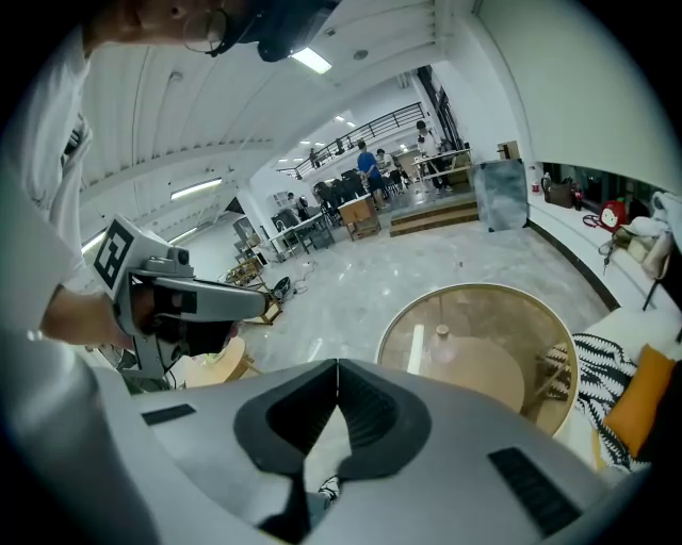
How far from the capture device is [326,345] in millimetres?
1201

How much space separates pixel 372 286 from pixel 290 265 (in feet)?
8.80

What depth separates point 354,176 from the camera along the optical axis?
311.4cm

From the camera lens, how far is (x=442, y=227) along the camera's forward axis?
82.01 inches

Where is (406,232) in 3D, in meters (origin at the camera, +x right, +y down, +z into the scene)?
(1.040, -0.720, 2.417)

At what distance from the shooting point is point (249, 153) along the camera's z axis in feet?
8.78

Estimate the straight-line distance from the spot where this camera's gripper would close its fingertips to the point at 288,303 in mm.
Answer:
2131

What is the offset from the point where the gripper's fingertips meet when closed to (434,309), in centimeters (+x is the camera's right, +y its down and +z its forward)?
(37.5, 7.3, 47.5)

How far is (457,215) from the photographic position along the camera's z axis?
1.99 metres

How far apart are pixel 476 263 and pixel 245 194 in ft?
17.59

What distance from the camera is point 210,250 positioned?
466.0 cm

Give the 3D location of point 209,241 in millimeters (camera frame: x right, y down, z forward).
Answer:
(-4617, -1282, 4642)

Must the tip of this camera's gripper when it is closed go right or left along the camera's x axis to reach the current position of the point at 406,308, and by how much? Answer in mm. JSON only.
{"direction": "right", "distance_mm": 255}

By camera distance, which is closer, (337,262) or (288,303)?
(288,303)

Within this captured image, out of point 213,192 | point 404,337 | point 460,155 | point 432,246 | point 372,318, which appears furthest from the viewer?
point 213,192

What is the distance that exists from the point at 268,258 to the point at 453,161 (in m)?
5.27

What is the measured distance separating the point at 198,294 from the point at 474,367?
824 mm

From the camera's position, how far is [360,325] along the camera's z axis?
1.24m

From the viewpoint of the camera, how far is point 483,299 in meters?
0.49

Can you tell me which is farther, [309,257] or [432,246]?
[309,257]

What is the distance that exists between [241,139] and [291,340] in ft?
11.72

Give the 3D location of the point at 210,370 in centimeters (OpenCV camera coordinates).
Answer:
(-78.3, 56.0, 72.4)

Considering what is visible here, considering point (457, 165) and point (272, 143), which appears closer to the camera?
point (457, 165)

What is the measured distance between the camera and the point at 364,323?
48.65 inches

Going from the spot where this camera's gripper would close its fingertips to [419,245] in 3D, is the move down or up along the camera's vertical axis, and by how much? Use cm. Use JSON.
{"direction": "up", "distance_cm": 47.0}

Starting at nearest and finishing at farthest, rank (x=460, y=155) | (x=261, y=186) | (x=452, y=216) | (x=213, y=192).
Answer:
(x=452, y=216) → (x=460, y=155) → (x=213, y=192) → (x=261, y=186)

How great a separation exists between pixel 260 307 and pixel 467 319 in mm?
729
